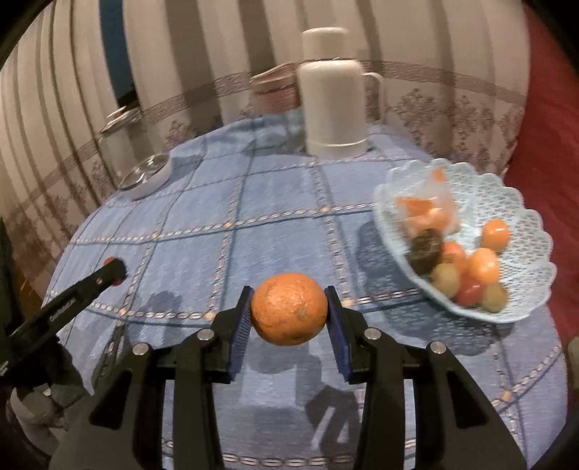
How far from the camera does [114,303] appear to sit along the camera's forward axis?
0.706 ft

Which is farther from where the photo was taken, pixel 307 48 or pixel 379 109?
pixel 379 109

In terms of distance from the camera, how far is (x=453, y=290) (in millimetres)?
135

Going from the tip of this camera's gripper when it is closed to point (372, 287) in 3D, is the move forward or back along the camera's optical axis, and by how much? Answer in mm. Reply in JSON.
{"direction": "forward", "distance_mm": 59}

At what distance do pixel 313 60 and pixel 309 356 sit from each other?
40.9 cm

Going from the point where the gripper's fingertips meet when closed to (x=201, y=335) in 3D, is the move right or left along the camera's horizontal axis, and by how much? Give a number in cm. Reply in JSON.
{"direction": "left", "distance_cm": 3.4}

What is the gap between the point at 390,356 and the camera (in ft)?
0.201

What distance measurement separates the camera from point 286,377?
14.3cm

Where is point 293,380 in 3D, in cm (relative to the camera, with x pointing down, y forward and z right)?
(10.7, 14.1, 0.5)

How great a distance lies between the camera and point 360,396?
12.3cm

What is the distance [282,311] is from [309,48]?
1.282 feet

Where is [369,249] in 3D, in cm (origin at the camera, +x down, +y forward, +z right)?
(1.3, 22.1, 8.6)

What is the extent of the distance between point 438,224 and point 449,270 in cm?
5.6

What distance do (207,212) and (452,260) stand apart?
0.311m

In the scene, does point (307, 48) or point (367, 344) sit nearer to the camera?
point (367, 344)

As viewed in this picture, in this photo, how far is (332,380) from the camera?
136 millimetres

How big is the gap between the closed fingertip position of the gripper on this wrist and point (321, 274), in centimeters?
8.6

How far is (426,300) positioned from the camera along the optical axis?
6.52 inches

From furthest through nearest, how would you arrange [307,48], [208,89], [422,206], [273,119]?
1. [208,89]
2. [273,119]
3. [307,48]
4. [422,206]

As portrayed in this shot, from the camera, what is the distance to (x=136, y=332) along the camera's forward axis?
18.4 centimetres

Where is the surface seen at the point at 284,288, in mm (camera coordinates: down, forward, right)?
(24, 100, -1)

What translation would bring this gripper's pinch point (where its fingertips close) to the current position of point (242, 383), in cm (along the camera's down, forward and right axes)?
(7.7, 1.4, -3.6)

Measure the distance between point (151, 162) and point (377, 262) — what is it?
546mm

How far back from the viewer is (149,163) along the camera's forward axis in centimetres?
46.0

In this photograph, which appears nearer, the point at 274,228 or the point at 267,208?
the point at 274,228

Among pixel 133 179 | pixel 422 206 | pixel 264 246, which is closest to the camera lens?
pixel 422 206

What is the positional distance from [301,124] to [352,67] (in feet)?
0.517
